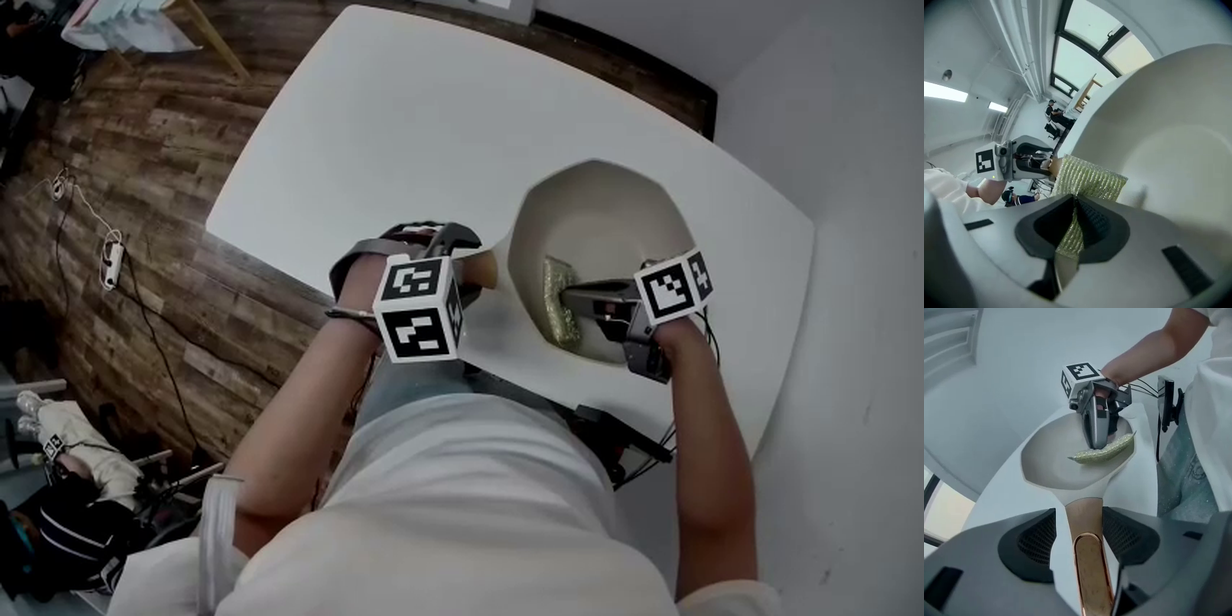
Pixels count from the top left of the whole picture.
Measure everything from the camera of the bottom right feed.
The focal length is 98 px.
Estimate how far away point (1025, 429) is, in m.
1.11
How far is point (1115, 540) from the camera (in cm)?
7.0
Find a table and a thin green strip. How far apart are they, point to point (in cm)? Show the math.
Table: at (1141, 491), depth ≈ 20.1 cm
Thin green strip: at (1103, 451), depth ≈ 15.8 cm
Gap in the image plane ≈ 13.7 cm
Depth gap = 20.1 - 15.8 = 4.3 cm
Distance = √(gap in the image plane² + depth gap²) = √(13.7² + 4.3²) = 14.4 cm
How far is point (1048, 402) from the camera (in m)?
0.75
